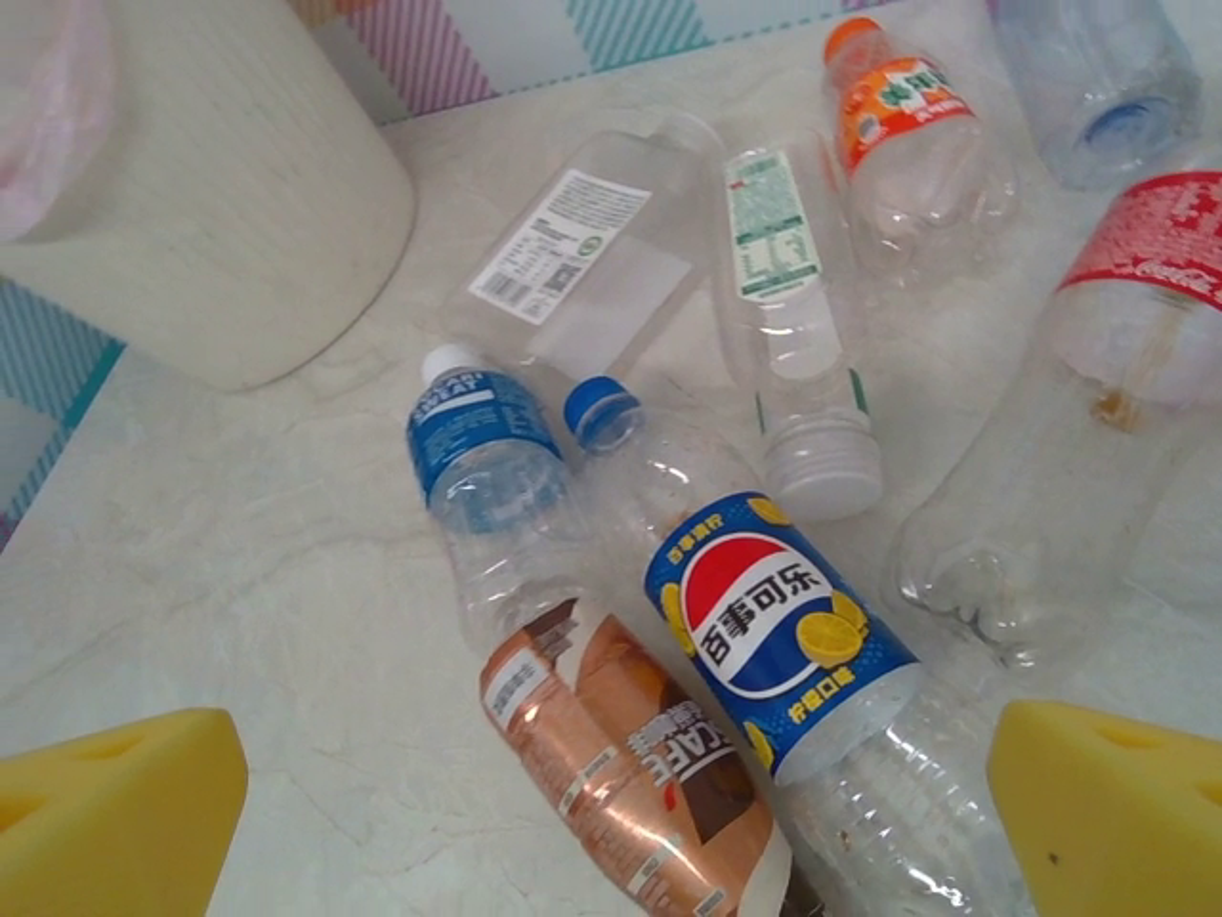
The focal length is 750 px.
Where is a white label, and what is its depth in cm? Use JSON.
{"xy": [527, 277], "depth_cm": 36.3}
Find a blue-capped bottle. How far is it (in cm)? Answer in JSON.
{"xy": [871, 749], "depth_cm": 19.7}
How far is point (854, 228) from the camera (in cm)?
30.2
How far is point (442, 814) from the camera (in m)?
0.305
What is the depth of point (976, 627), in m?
0.214
